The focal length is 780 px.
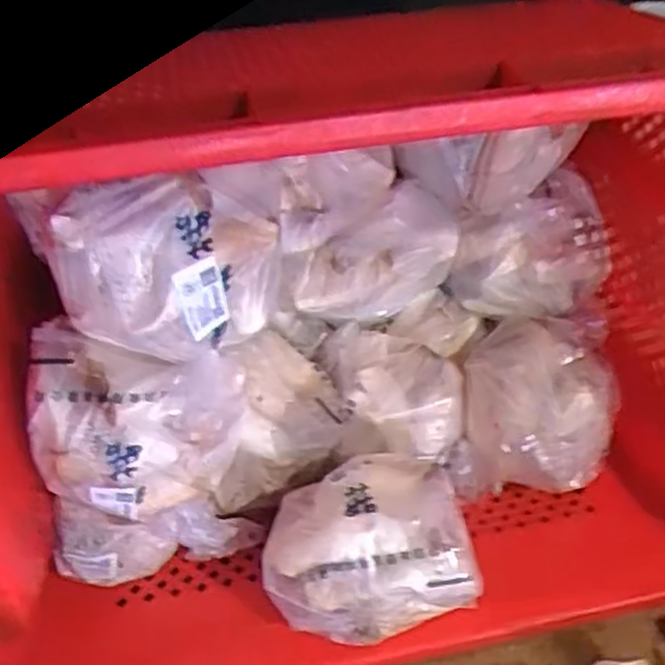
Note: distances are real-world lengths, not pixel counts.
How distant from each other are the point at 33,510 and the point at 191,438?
5.14 inches

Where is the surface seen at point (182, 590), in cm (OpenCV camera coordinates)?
(-12.2, 20.9, 63.2)

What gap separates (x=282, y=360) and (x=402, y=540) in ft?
0.59

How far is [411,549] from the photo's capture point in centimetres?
53.0

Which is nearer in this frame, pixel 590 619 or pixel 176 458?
pixel 176 458

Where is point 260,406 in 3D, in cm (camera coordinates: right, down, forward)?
(-5.7, 5.8, 61.4)

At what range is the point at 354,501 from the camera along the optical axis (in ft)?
1.80

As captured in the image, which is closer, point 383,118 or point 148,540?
point 383,118

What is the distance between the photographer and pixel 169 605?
2.049 feet

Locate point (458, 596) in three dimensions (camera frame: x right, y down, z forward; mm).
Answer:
(86, 181, 536)

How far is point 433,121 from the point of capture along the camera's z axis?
0.35 metres

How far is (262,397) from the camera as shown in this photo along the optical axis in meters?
0.61

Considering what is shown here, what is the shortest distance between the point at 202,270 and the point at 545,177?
1.092ft

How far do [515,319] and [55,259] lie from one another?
1.257 ft

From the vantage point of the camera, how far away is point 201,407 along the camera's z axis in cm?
50.3

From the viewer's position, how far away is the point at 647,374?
27.91 inches

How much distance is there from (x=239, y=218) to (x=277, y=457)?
20.2 centimetres

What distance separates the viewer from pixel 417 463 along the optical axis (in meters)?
0.58

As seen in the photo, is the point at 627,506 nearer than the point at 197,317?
No

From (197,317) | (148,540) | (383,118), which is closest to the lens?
(383,118)

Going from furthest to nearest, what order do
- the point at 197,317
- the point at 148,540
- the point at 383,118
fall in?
the point at 148,540 → the point at 197,317 → the point at 383,118

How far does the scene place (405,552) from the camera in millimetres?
530

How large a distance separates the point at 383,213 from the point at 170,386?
0.22 meters
